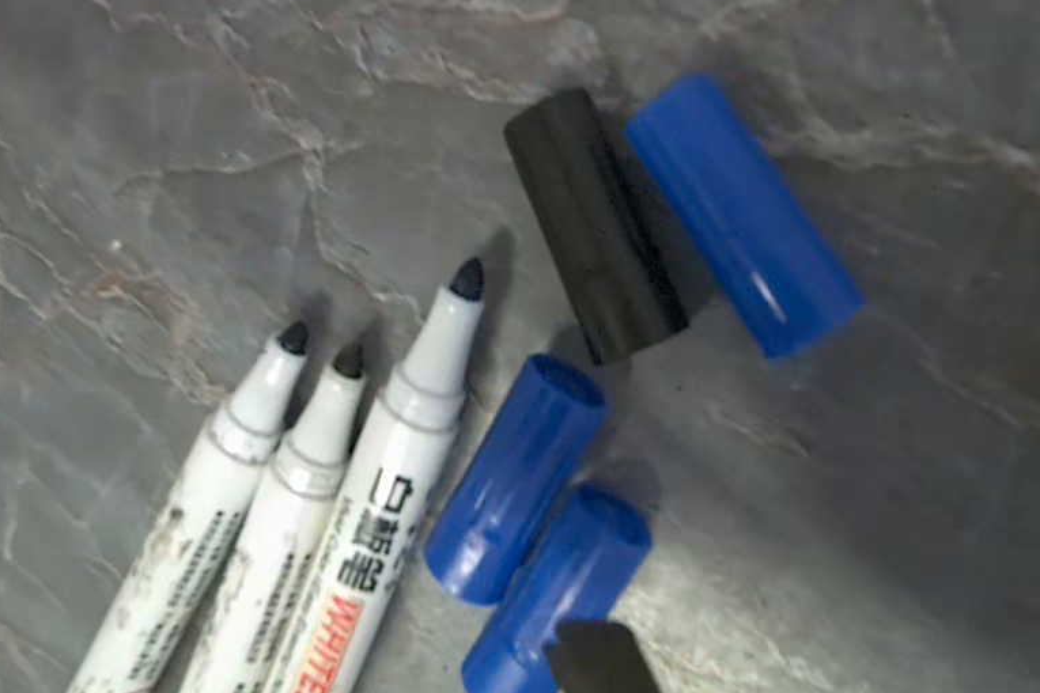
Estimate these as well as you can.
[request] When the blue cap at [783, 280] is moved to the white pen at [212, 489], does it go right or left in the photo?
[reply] Left
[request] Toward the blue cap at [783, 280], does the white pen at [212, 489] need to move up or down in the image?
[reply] Up
